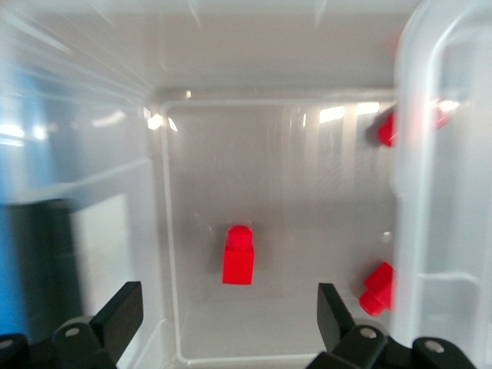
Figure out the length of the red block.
About 61 mm.
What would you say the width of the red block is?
About 31 mm.
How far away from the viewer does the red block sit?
About 302 mm.
